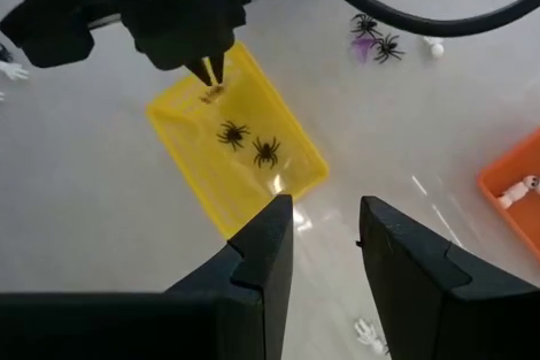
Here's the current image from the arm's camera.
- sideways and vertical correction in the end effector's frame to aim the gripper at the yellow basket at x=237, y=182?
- left: 77 millimetres, then down: 109 millimetres
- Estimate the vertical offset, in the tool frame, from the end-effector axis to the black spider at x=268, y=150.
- down: 77 millimetres
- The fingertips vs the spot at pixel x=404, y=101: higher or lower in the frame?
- lower
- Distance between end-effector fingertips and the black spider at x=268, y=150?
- 281 millimetres
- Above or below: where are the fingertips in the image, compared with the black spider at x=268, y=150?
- below
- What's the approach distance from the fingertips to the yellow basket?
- 258 millimetres
